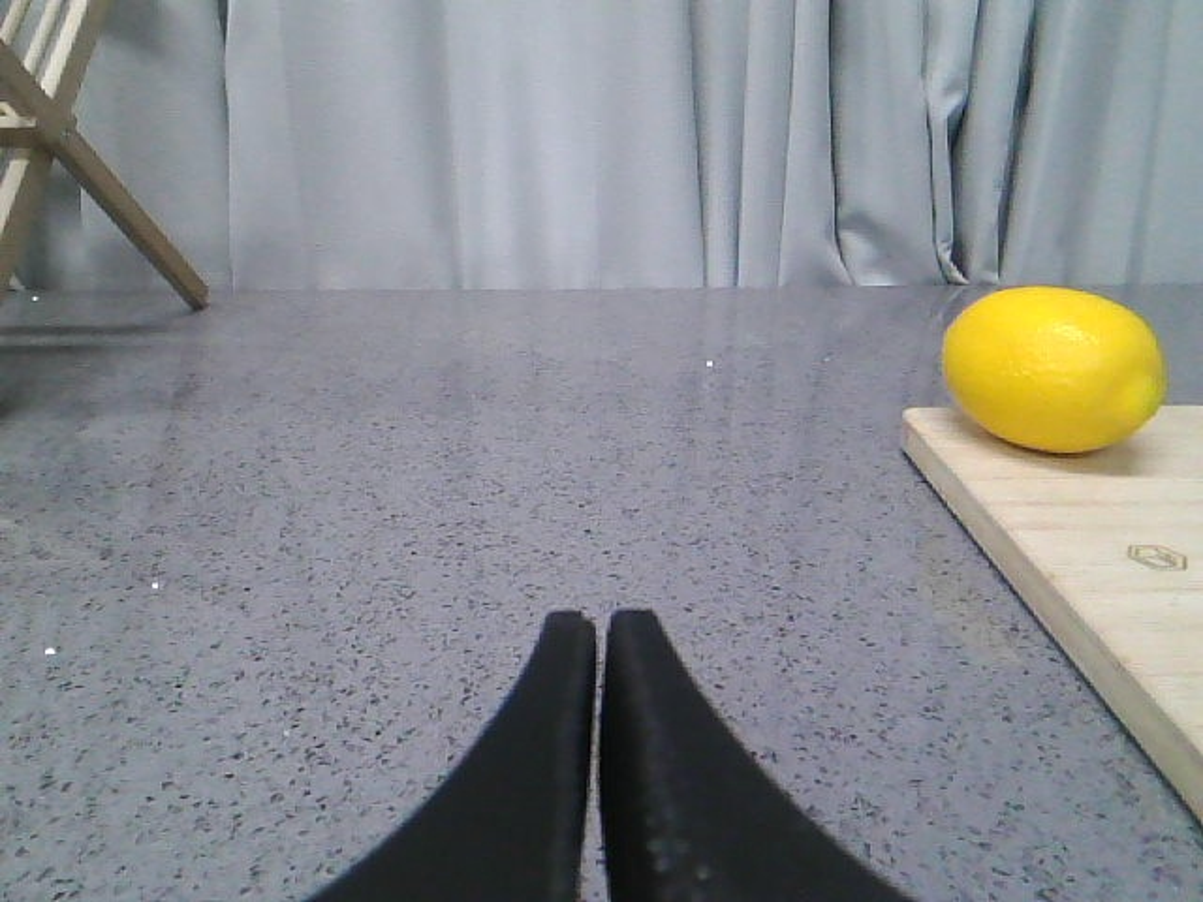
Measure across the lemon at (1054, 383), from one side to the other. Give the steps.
Real span ≈ 6.4 cm
Edges: (1054, 288), (1054, 451)
Span in the image = 451 - 288 = 163 px
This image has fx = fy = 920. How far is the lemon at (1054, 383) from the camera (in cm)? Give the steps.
Depth = focal length · real span / span in the image = 920 · 6.4 / 163 = 36.1 cm
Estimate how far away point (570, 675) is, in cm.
9.4
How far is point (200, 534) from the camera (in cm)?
36.0
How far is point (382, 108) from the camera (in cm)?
69.4
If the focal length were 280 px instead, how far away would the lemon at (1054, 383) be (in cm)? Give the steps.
Depth = focal length · real span / span in the image = 280 · 6.4 / 163 = 11.0 cm
